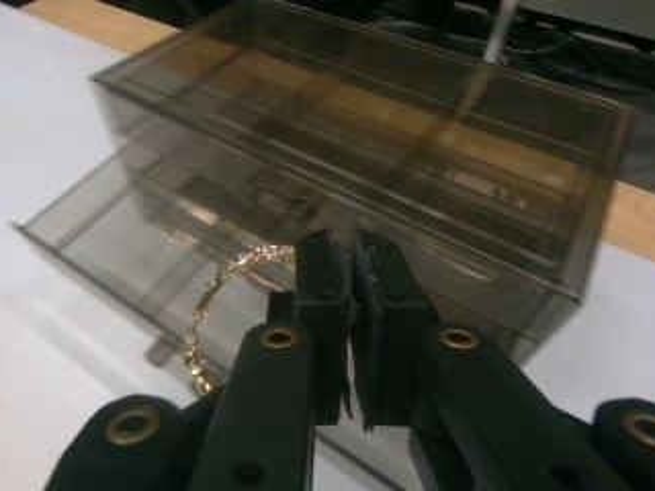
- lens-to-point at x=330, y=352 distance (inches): 3
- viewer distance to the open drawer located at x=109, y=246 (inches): 11
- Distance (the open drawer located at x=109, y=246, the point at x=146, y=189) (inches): 2
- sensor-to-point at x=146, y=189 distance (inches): 10
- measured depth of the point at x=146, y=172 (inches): 10
